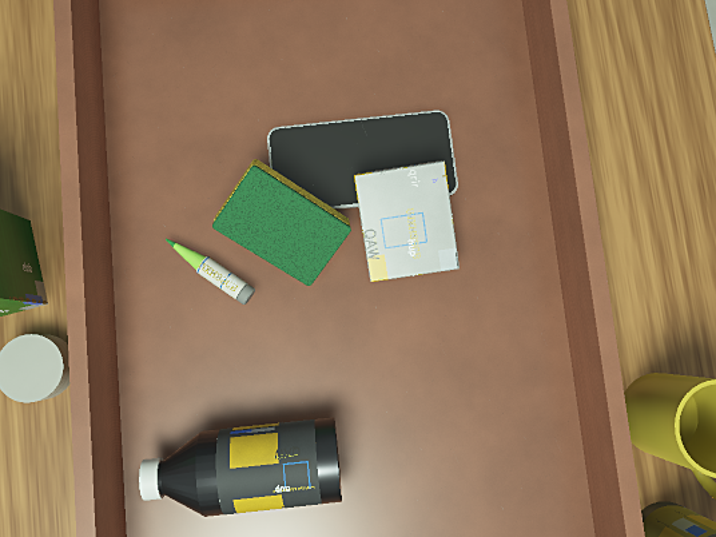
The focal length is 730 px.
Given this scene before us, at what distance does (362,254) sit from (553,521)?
0.875ft

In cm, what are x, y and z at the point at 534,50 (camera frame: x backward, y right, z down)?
(-62.0, 15.2, -18.8)

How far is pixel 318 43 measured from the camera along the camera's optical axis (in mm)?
634

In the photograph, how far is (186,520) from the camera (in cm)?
59.3

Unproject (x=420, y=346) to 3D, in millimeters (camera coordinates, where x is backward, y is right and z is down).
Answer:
(-611, 52, 65)

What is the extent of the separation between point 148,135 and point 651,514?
20.35 inches

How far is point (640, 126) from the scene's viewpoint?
0.64 metres

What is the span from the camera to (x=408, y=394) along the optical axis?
607 millimetres

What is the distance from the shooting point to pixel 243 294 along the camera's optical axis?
1.952 ft

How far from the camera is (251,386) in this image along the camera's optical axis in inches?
23.78

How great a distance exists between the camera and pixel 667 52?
644 mm

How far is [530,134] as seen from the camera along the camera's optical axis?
631 millimetres

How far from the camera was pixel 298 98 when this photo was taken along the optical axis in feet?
2.06

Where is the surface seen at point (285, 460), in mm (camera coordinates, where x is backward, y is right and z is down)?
(-539, -53, 139)
